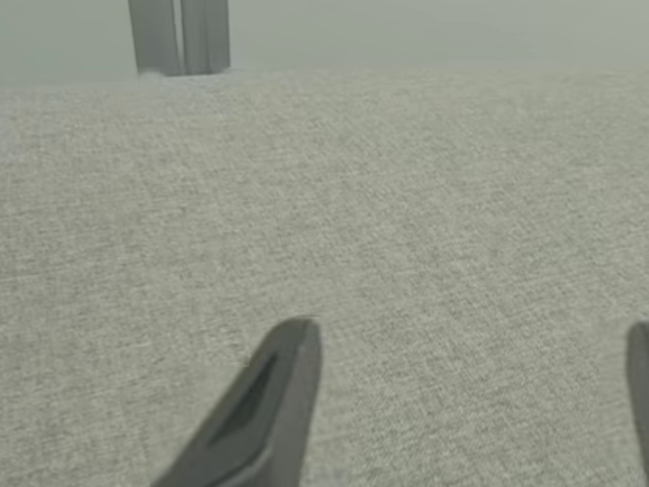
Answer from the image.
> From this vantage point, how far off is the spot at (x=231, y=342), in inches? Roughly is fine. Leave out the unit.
8
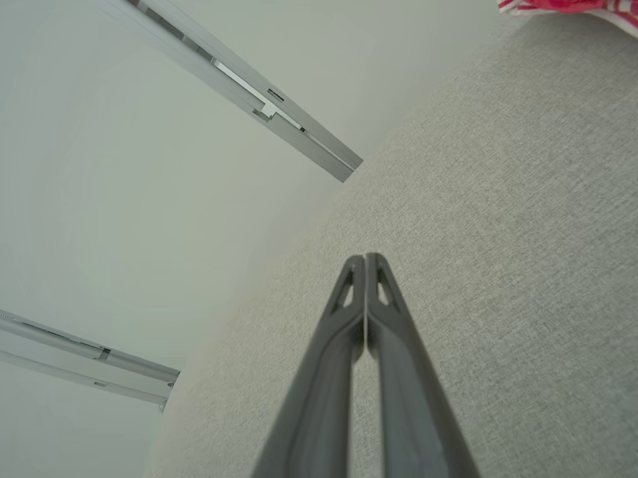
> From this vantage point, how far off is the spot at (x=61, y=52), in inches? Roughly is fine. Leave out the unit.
25
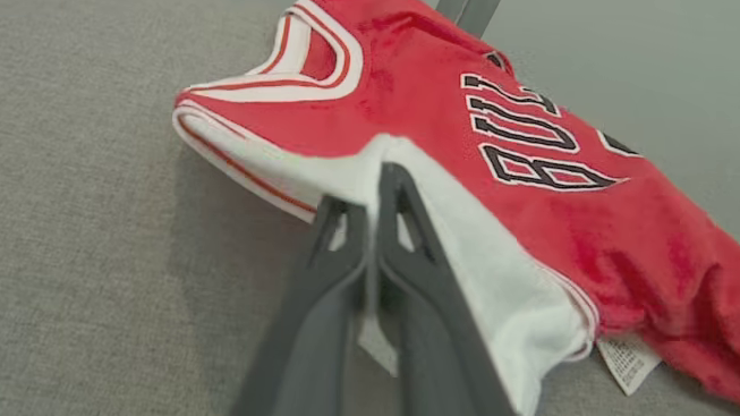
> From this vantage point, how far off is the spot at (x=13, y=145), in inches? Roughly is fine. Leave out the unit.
9
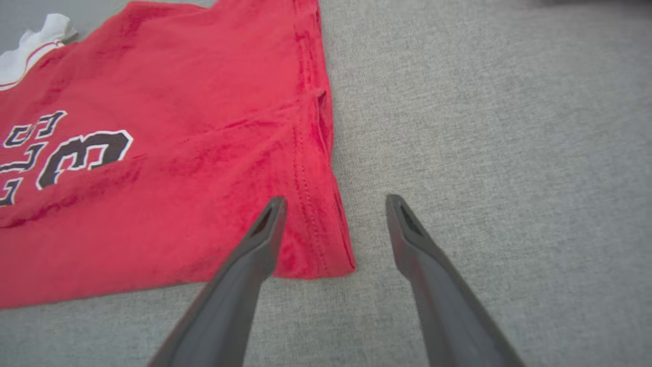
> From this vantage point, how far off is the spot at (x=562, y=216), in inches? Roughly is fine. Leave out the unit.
4
